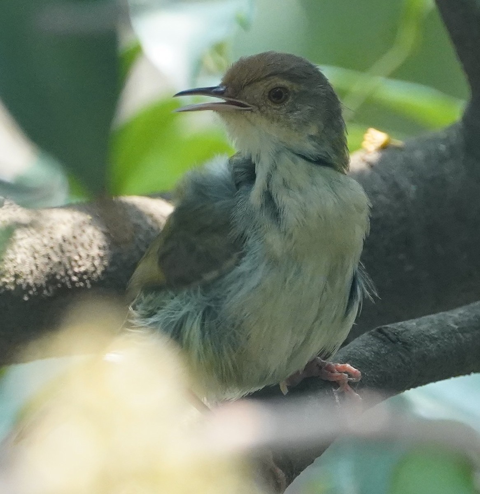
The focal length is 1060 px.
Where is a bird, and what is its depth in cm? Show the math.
Location: (261, 239)
Opposite edges: (236, 397), (291, 56)
Span in pixels = sqrt((291 - 236)^2 + (397 - 56)^2) = 345 px
Real span ≈ 7.0 cm
Distance from the camera = focal length * real span / span in pixels = 1060 * 7.0 / 345 = 21.5 cm
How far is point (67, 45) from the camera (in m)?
0.122
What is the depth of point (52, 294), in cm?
24.5
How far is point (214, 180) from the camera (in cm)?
22.3
